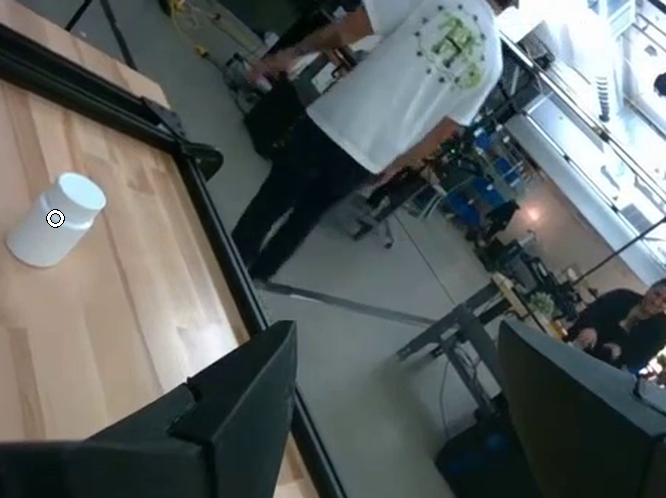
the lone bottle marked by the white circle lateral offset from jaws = left 0.233 meters
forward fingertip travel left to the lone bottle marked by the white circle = 0.240 meters
